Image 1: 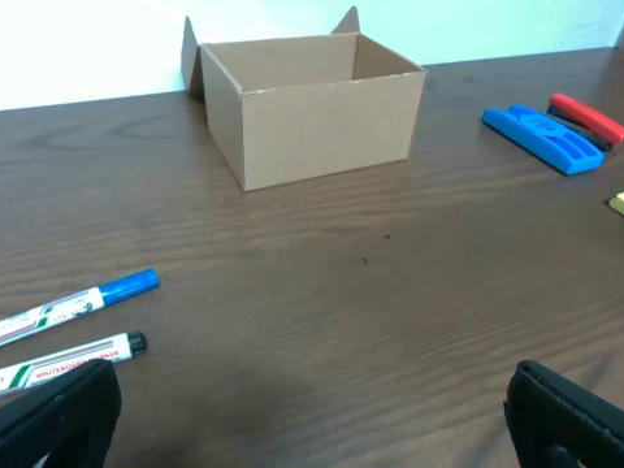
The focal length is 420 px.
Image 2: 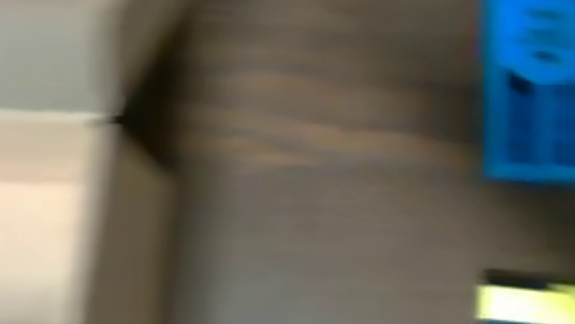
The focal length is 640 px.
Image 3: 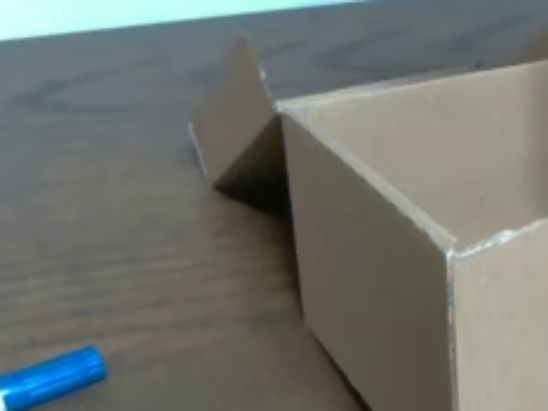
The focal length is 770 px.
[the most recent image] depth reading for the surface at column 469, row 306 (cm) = 20.0
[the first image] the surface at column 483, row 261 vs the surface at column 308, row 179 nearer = surface at column 483, row 261
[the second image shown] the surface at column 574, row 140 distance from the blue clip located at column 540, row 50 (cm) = 4.9
